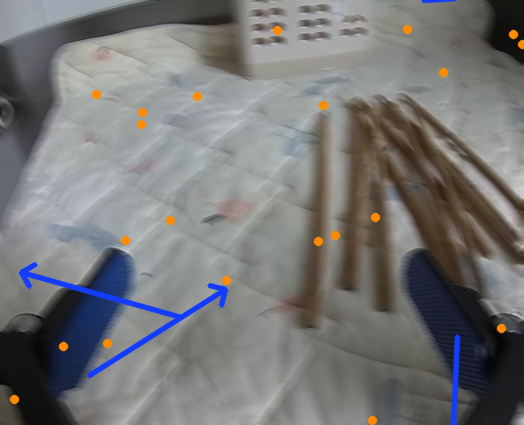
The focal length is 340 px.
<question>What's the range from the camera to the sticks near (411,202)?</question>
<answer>25.3 cm.</answer>
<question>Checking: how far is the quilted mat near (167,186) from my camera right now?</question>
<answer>29.2 cm.</answer>
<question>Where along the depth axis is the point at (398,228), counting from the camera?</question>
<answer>24.1 cm.</answer>
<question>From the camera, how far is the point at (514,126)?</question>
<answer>31.4 cm.</answer>
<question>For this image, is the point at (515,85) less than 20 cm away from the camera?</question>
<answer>Nope.</answer>
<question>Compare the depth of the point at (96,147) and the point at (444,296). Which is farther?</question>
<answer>The point at (96,147).</answer>
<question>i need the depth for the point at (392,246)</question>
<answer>23.3 cm.</answer>
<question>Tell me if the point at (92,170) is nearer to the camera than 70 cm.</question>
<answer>Yep.</answer>
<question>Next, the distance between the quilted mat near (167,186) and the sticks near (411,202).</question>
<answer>20.8 cm.</answer>
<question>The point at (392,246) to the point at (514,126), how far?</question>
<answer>25.4 cm.</answer>
